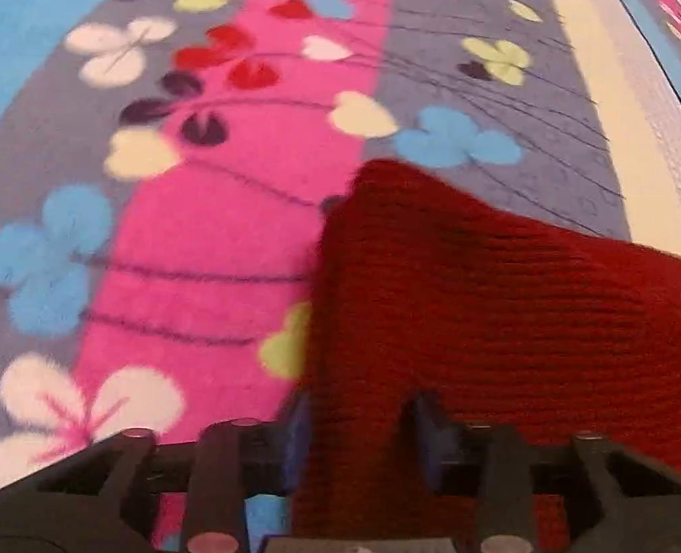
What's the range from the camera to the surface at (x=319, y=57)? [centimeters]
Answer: Roughly 30.6 cm
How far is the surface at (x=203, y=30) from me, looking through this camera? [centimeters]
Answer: Roughly 28.9 cm
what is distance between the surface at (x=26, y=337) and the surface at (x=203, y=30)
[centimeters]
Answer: Roughly 22.1 cm
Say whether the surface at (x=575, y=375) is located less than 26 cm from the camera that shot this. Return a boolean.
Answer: True
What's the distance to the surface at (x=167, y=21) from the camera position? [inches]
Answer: Roughly 11.2 in
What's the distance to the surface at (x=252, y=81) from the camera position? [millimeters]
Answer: Roughly 278 mm
